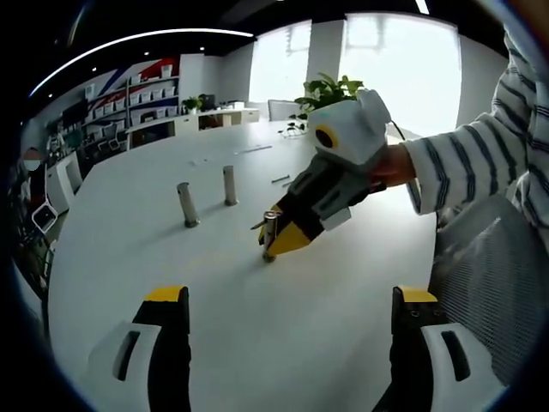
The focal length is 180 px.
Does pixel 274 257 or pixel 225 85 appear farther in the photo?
pixel 225 85

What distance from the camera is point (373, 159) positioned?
163 millimetres

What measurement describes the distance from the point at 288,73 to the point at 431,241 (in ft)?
11.928

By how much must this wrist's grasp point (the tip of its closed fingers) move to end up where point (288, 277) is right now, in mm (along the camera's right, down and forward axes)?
(-2, 17, 78)

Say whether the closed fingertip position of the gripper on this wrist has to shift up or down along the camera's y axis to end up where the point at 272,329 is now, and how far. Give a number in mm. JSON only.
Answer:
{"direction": "down", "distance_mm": 52}

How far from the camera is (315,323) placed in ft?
0.489

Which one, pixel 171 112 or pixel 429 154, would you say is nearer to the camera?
pixel 429 154

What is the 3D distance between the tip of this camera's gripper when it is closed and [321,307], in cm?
7.0

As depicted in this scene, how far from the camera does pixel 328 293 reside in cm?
17.9

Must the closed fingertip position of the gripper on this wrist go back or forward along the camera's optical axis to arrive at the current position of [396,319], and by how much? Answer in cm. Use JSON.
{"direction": "back", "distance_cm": 4.6}

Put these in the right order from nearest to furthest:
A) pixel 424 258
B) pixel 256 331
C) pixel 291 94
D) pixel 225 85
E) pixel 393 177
1. pixel 256 331
2. pixel 393 177
3. pixel 424 258
4. pixel 291 94
5. pixel 225 85

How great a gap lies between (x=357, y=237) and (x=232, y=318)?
0.204 metres

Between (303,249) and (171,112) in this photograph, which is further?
(171,112)

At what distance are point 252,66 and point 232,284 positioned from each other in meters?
4.661

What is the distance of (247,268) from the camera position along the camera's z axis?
19.9cm

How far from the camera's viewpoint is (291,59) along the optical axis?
2.561m

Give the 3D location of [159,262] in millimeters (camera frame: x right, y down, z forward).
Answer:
(-163, 67, 183)

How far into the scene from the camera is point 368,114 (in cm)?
13.7

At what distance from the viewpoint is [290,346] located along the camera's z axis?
12.8cm

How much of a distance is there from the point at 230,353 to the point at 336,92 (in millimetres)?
993

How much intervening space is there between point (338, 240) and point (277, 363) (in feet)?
0.593

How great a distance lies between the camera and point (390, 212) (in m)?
0.326

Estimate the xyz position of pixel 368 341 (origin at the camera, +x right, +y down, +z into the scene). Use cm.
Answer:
(7.9, 12.7, 12.9)

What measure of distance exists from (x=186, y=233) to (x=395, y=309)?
261 millimetres

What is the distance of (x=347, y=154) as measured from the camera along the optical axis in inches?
6.28

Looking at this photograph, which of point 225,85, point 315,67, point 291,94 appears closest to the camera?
point 315,67

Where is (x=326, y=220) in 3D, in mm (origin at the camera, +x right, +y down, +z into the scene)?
(39, 10, 179)
